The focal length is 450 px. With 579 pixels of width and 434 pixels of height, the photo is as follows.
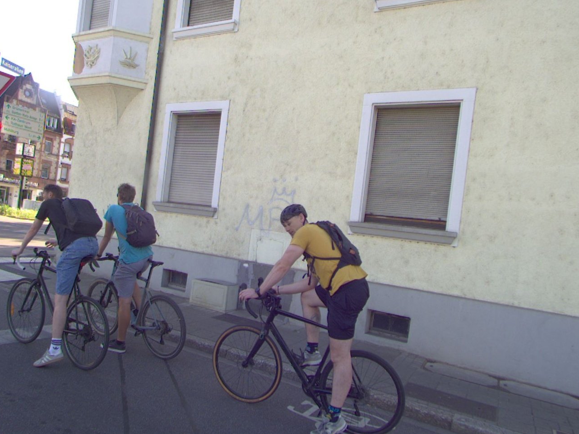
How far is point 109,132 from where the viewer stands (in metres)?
9.45

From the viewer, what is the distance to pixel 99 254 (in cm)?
437

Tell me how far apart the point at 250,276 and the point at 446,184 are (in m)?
3.36

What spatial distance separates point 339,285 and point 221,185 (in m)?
4.88

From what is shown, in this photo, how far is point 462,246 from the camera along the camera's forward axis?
20.7 feet

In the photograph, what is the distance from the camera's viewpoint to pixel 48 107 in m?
63.7

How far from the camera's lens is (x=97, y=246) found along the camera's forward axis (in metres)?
4.30

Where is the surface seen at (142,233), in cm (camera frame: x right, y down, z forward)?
(-163, 17, 478)

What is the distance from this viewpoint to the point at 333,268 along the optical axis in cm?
363

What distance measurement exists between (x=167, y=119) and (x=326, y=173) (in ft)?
11.7

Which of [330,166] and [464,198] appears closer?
[464,198]

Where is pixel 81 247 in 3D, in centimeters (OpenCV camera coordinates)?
(-201, 28, 411)

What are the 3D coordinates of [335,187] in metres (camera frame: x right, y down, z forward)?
(0.71, -0.45, 7.14)

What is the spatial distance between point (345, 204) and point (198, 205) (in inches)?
116

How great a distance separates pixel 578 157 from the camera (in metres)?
5.87

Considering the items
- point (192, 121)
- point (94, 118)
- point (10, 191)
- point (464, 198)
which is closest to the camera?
point (464, 198)

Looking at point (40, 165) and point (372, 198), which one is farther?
point (40, 165)

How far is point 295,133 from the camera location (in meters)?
7.50

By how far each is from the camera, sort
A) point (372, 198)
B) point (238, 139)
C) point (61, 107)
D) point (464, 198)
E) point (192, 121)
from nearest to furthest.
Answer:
point (464, 198) < point (372, 198) < point (238, 139) < point (192, 121) < point (61, 107)

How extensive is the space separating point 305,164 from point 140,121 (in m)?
3.92

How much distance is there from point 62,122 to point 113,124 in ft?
209

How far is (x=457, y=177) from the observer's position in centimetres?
639
